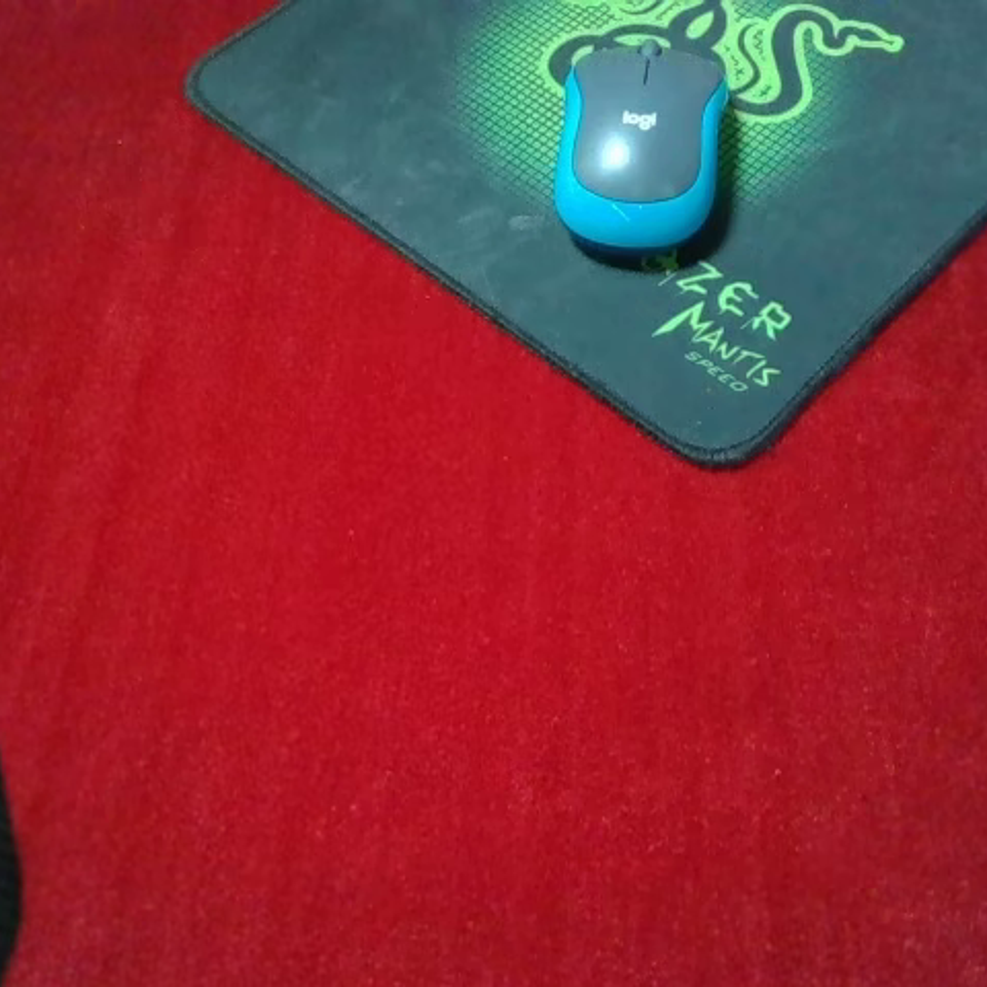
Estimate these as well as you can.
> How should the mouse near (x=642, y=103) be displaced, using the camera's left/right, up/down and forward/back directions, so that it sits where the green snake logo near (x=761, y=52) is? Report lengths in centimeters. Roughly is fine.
right 5 centimeters, up 4 centimeters, forward 6 centimeters
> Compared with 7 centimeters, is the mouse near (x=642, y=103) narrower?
yes
